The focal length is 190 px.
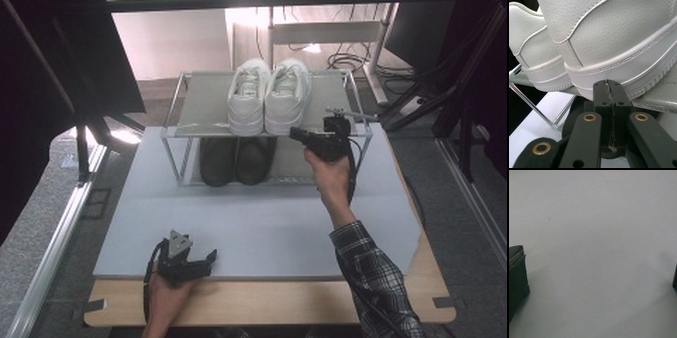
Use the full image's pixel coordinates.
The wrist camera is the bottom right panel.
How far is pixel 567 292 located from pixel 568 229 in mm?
46

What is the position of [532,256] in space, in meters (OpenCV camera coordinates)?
(-0.037, 0.001, 0.114)

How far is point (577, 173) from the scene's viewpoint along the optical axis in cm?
16.7

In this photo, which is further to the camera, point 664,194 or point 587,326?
point 664,194

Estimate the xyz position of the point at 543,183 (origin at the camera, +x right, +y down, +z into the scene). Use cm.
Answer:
(-4.1, -5.8, 15.6)

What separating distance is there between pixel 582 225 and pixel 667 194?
0.076 meters

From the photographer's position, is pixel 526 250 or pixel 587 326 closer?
pixel 587 326

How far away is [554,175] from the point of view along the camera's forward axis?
6.42 inches

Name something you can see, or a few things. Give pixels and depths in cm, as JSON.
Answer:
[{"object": "grey mat", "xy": [600, 210], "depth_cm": 14.0}]

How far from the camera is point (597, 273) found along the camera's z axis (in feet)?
0.355

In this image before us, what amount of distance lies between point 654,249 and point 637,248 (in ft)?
0.036

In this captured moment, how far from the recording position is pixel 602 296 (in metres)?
0.100

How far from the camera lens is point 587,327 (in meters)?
0.090

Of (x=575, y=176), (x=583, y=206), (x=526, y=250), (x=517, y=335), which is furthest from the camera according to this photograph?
(x=575, y=176)

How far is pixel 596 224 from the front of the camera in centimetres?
13.1

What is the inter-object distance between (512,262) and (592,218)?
0.071m

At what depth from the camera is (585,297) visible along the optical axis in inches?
3.91

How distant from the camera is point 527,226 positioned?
0.419 ft
